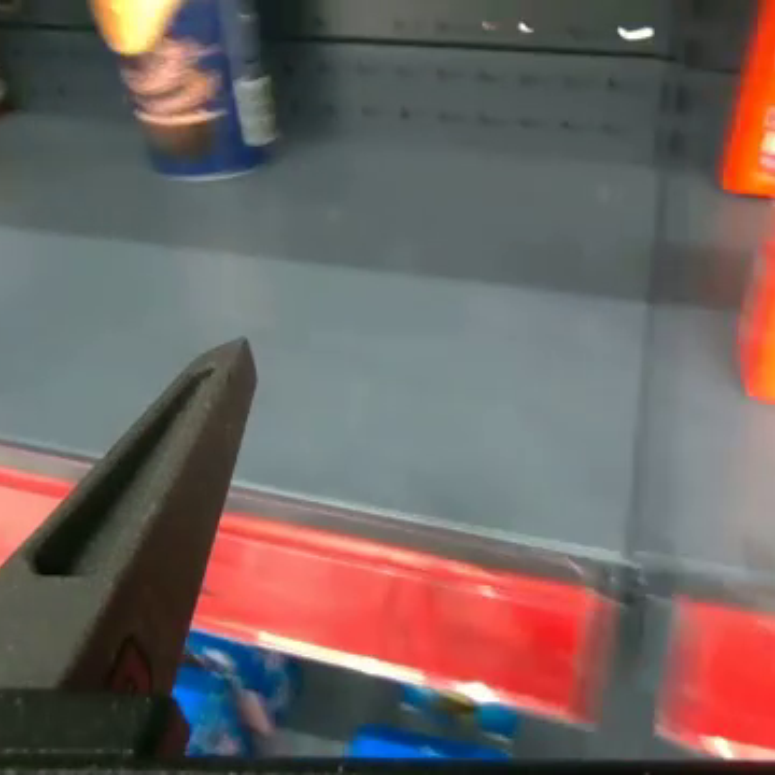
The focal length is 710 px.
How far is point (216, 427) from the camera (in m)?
0.105
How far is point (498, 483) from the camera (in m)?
0.218
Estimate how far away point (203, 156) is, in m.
0.388
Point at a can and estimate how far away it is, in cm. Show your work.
Pixel: (184, 41)
Opposite edges: (129, 95), (262, 66)
Span in pixels = √((262 − 129)² + (95 − 66)²) = 136 px
True span ≈ 7.1 cm
Distance from the camera = focal length × true span ÷ span in pixels = 710 × 7.1 ÷ 136 = 37.1 cm
